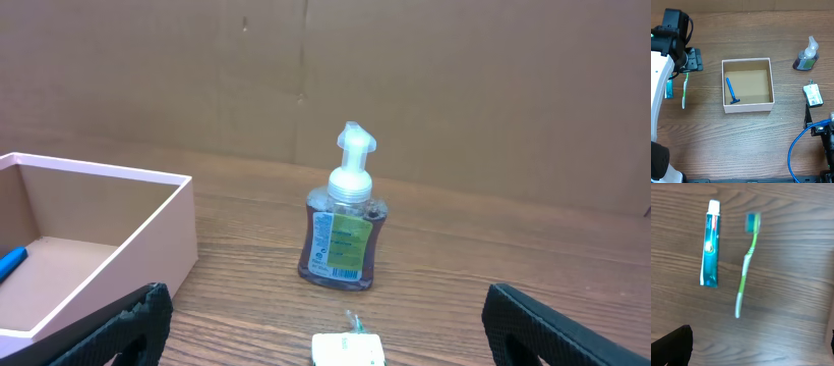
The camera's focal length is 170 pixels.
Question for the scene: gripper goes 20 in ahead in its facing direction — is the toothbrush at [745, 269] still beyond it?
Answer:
no
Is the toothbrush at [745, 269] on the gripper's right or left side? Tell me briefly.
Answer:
My answer: left.
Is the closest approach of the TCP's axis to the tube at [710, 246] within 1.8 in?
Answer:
no
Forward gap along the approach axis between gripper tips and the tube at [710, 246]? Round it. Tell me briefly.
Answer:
It's 8 in.
